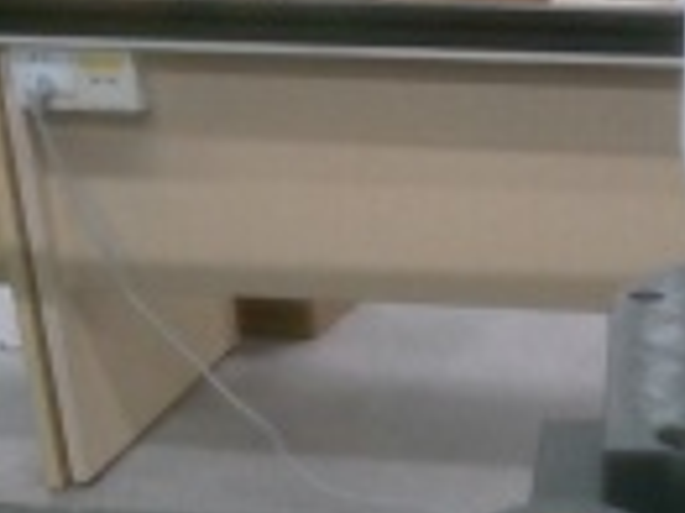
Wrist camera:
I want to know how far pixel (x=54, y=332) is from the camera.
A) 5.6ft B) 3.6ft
A
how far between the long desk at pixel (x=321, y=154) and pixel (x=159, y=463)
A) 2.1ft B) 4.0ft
A
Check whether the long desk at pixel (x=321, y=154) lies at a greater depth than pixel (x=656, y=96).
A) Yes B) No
A
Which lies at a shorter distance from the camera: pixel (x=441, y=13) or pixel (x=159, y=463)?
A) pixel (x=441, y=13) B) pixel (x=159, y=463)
A
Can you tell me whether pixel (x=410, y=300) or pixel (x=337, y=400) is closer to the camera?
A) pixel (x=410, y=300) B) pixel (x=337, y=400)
A
